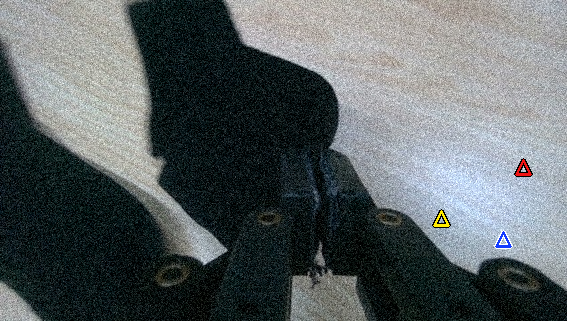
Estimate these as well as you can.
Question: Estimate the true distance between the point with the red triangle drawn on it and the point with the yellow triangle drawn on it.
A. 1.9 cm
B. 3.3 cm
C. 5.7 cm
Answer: C. 5.7 cm

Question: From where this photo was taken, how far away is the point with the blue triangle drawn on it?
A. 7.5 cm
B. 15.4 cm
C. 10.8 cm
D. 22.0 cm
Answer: B. 15.4 cm

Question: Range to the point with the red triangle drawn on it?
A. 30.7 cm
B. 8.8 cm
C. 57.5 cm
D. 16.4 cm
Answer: D. 16.4 cm

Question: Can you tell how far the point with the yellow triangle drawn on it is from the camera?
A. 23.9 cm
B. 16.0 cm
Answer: B. 16.0 cm

